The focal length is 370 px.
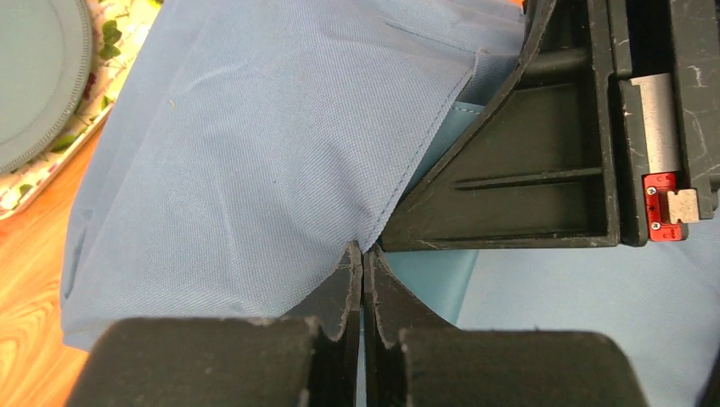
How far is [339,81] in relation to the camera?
0.163 m

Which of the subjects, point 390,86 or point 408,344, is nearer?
point 408,344

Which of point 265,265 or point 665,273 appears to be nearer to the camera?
point 265,265

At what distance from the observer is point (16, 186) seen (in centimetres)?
31.8

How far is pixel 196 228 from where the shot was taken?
173 millimetres

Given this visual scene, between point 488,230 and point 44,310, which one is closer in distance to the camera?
point 488,230

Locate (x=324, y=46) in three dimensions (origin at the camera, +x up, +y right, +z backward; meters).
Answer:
(0.076, -0.020, -0.173)

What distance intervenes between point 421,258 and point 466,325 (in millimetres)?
85

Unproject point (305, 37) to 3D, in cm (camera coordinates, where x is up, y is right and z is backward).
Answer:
(8.2, -3.0, -17.7)

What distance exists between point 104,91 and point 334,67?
0.269 metres

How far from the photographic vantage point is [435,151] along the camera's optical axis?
0.495 feet

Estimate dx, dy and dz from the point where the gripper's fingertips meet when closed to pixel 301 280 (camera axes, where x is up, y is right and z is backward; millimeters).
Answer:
(-14, -26, -7)

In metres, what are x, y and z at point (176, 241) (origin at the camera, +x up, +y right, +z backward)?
(-0.016, -0.091, -0.174)

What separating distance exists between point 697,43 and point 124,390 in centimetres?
14.0

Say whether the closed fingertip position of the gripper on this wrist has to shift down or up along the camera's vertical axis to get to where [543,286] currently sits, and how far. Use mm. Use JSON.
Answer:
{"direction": "down", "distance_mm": 32}

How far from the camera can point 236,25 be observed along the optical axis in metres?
0.191

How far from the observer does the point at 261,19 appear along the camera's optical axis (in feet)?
0.613

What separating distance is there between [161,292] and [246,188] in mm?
64

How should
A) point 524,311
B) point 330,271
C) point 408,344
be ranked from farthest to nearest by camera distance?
point 524,311
point 330,271
point 408,344

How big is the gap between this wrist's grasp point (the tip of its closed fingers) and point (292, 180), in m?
0.044

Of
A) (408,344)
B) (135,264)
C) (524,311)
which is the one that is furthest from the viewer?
(524,311)

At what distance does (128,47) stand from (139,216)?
0.224 m

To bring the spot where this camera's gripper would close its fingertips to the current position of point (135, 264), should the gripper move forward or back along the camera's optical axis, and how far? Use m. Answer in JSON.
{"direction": "forward", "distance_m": 0.028}

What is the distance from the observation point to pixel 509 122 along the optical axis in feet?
0.426

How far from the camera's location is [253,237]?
0.543ft

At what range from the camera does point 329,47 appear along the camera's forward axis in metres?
0.171
